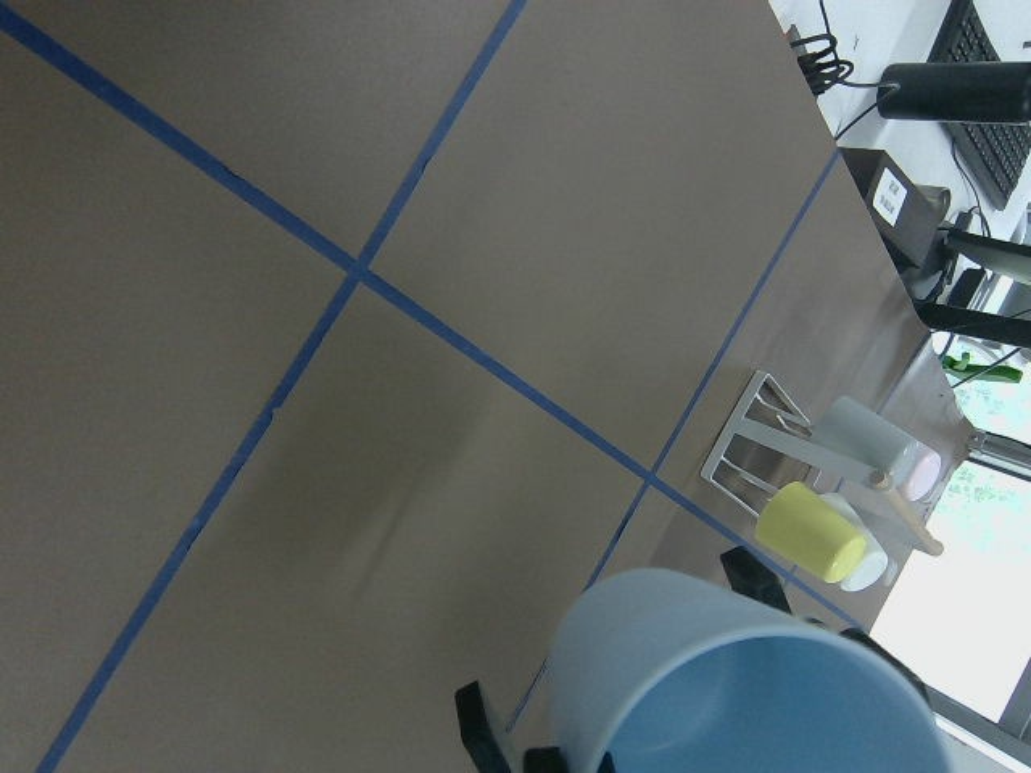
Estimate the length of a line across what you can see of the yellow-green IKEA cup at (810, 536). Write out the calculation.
Real span ≈ 6.4 cm
Opposite edges: (794, 561), (831, 506)
Span in pixels = sqrt((831 - 794)^2 + (561 - 506)^2) = 66 px
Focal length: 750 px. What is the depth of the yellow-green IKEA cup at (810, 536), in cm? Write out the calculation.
Depth = focal length * real span / span in pixels = 750 * 6.4 / 66 = 72.7 cm
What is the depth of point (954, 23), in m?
1.037
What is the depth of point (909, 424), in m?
1.126
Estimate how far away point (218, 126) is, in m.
0.400
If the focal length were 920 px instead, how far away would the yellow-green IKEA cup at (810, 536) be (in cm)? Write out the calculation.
Depth = focal length * real span / span in pixels = 920 * 6.4 / 66 = 89.2 cm
